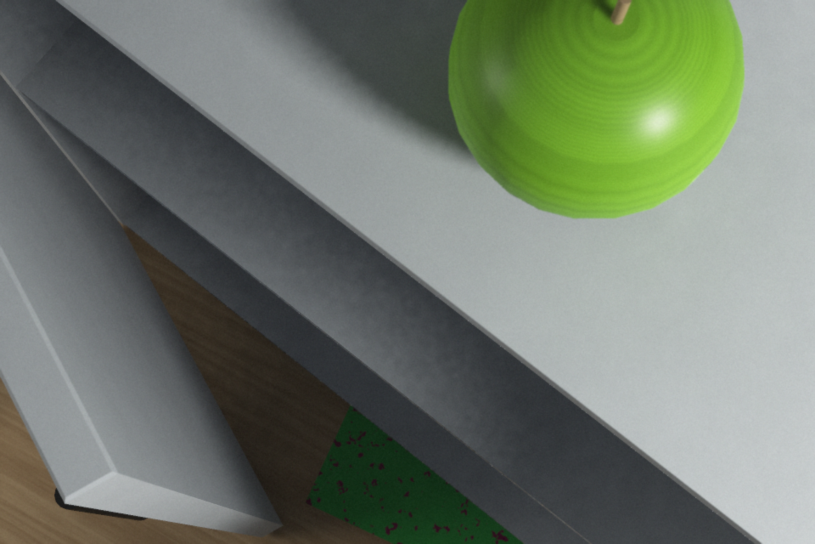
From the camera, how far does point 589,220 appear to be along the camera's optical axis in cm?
31.9

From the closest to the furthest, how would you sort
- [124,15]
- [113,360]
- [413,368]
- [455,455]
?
[124,15] → [113,360] → [413,368] → [455,455]

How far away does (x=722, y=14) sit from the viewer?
27.5 cm

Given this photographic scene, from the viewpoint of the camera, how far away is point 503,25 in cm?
27.2

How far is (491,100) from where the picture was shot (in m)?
0.275

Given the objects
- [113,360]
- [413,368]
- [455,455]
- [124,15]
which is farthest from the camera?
[455,455]

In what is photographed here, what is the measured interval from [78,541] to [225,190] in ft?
1.004

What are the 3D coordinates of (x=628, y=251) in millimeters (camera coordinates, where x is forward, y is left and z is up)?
(317, -54, 5)

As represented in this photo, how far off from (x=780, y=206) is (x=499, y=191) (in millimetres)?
69

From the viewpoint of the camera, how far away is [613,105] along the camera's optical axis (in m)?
0.265

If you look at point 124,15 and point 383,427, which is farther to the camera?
point 383,427

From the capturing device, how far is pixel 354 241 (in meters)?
0.562

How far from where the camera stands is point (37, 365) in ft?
1.015

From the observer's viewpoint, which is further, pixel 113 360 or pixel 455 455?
pixel 455 455

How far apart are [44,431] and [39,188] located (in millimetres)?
183

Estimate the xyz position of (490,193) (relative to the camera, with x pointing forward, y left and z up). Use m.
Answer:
(0.320, -0.020, 0.019)

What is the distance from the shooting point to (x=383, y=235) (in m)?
0.317

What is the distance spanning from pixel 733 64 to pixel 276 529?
0.551m

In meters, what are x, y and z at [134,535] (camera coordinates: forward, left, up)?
(0.774, 0.162, -0.156)

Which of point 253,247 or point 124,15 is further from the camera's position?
point 253,247

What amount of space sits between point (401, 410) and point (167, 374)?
0.242 metres

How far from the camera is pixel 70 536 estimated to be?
0.773m

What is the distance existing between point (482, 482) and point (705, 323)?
0.477m
